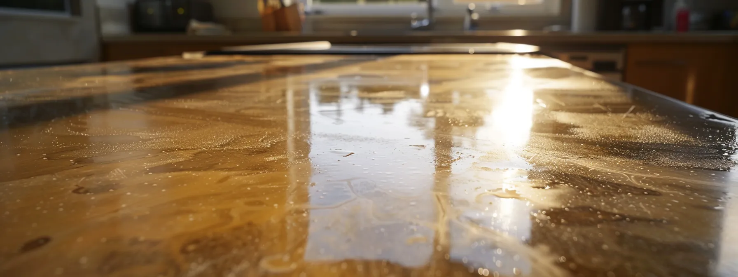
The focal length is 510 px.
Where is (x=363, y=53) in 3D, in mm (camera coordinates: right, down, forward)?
(-14, -234, 1421)

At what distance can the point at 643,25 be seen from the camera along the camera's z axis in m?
3.02

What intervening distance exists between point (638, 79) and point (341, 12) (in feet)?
6.04

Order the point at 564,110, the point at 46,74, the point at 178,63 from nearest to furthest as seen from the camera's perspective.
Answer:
the point at 564,110 → the point at 46,74 → the point at 178,63

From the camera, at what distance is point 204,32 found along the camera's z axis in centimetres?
290

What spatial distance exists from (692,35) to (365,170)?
274 cm

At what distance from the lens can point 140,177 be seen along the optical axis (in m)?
0.21

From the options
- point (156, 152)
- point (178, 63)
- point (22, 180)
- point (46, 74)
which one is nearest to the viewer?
point (22, 180)

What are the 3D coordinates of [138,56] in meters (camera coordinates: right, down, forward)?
(-1.31, -0.46, 2.93)

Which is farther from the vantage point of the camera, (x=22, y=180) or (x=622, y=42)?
(x=622, y=42)

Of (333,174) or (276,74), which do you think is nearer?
(333,174)

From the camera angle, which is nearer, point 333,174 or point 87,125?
point 333,174

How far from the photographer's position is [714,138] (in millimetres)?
288

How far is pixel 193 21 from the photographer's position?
2994 millimetres

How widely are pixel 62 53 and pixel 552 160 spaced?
117 inches

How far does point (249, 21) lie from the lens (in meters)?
3.38

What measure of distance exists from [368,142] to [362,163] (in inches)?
2.0

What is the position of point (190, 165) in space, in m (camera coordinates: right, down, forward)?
(-0.08, 0.01, 0.24)

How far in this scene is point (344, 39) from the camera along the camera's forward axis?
2699 millimetres

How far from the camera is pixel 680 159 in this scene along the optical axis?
9.5 inches

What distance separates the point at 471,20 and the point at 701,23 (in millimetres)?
1261

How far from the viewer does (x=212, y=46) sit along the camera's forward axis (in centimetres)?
284

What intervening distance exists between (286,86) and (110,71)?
391mm
